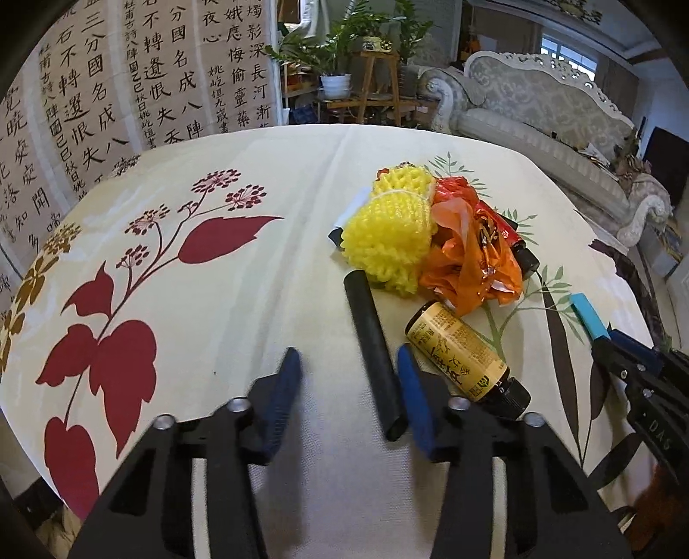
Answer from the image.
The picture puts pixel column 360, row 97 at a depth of 107.0 cm.
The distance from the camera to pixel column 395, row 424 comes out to 9.8 cm.
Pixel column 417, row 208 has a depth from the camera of 13.1 cm.
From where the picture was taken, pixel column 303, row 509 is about 8.1 cm away.
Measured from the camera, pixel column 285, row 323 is 13.9 cm away.
